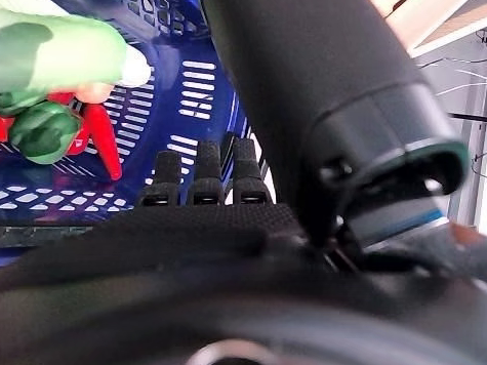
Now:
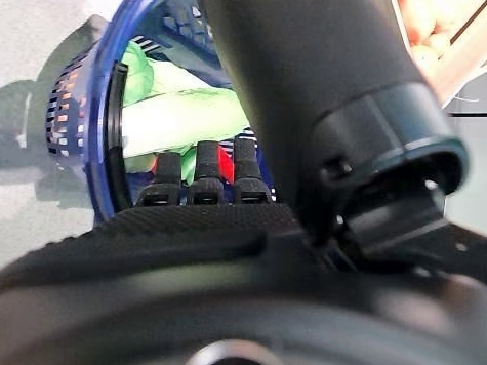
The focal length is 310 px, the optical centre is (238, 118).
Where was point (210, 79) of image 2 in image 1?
[65, 9]
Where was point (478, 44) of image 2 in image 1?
[424, 11]
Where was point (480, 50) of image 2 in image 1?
[425, 19]
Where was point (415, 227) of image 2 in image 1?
on the gripper
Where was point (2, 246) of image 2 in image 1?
out of view
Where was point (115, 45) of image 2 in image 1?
out of view
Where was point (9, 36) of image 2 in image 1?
out of view
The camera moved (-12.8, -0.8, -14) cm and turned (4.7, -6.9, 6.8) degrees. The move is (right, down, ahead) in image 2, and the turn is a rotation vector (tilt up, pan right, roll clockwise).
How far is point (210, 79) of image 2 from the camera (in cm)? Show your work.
In image 1: (65, 9)
Lens distortion: small
Corrected for the turn = (65, 9) rotated by (-4.7, 6.9, -6.8) degrees = (105, 59)
Shift in x = 105 - 210 = -105 px
Pixels from centre = 105 - 238 = -133 px
Depth = (focal length * move right - pixels from centre * move ahead) / shift = (310 * (-12.8) - (-133) * (-14)) / (-105) = (-3968 - 1862) / (-105) = -5830 / (-105) = 55.5 cm
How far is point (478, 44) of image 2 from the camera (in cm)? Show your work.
In image 1: (424, 11)
Lens distortion: small
Corrected for the turn = (424, 11) rotated by (-4.7, 6.9, -6.8) degrees = (459, 7)
Shift in y = 7 - 44 = -37 px
Pixels from centre = 7 - 118 = -111 px
Depth = (focal length * move down - pixels from centre * move ahead) / shift = (310 * (-0.8) - (-111) * (-14)) / (-37) = (-248 - 1554) / (-37) = -1802 / (-37) = 48.7 cm
